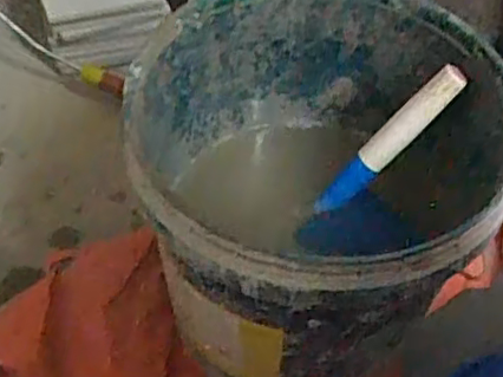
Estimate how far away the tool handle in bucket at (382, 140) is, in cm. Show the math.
Opposite edges: (460, 70), (317, 213)
Actual size ≈ 18.7 cm
Size in pixels = √((460 − 317)² + (213 − 70)²) = 202 px
Focal length ≈ 740 px
Distance = focal length × actual size ÷ size in pixels = 740 × 18.7 ÷ 202 = 68.5 cm
